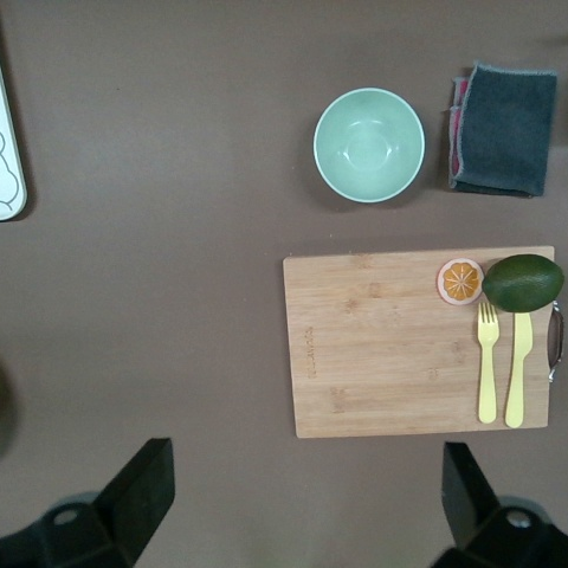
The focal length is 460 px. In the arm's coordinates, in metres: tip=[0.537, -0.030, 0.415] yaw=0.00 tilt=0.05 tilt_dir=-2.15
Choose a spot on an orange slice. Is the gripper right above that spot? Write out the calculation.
Orange slice: at (459, 278)
Spot straight below the gripper: (338, 283)
Gap right in the image ≈ 0.146 m
Gap up in the image ≈ 0.005 m
Image right, in the arm's axes = (cos(yaw), sin(yaw)) = (cos(0.00), sin(0.00)) = (1.000, 0.000)
Image up, in the arm's axes = (-sin(yaw), cos(yaw)) = (0.000, 1.000)
Move = gap right × image right + gap up × image up = 0.146 × (1.000, 0.000) + 0.005 × (0.000, 1.000) = (0.146, 0.005) m
Goal = tip + move = (0.537, -0.030) + (0.146, 0.005) = (0.683, -0.025) m
Distance to move = √(0.146² + 0.005²) = 0.146 m
Lined up (within 0.02 m)? 0.146 ≥ 0.02, so no
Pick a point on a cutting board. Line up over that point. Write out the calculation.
Cutting board: at (385, 357)
Spot straight below the gripper: (338, 283)
Gap right in the image ≈ 0.056 m
Gap up in the image ≈ -0.095 m
Image right, in the arm's axes = (cos(yaw), sin(yaw)) = (cos(0.00), sin(0.00)) = (1.000, 0.000)
Image up, in the arm's axes = (-sin(yaw), cos(yaw)) = (0.000, 1.000)
Move = gap right × image right + gap up × image up = 0.056 × (1.000, 0.000) + (-0.095) × (0.000, 1.000) = (0.056, -0.095) m
Goal = tip + move = (0.537, -0.030) + (0.056, -0.095) = (0.593, -0.125) m
Distance to move = √(0.056² + (-0.095)²) = 0.110 m
Lined up to begin with (within 0.02 m)? 0.110 ≥ 0.02, so no
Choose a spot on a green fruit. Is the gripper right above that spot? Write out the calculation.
Green fruit: at (522, 283)
Spot straight below the gripper: (338, 283)
Gap right in the image ≈ 0.201 m
Gap up in the image ≈ 0.007 m
Image right, in the arm's axes = (cos(yaw), sin(yaw)) = (cos(0.00), sin(0.00)) = (1.000, 0.000)
Image up, in the arm's axes = (-sin(yaw), cos(yaw)) = (0.000, 1.000)
Move = gap right × image right + gap up × image up = 0.201 × (1.000, 0.000) + 0.007 × (0.000, 1.000) = (0.201, 0.007) m
Goal = tip + move = (0.537, -0.030) + (0.201, 0.007) = (0.738, -0.023) m
Distance to move = √(0.201² + 0.007²) = 0.201 m
Lined up (within 0.02 m)? 0.201 ≥ 0.02, so no
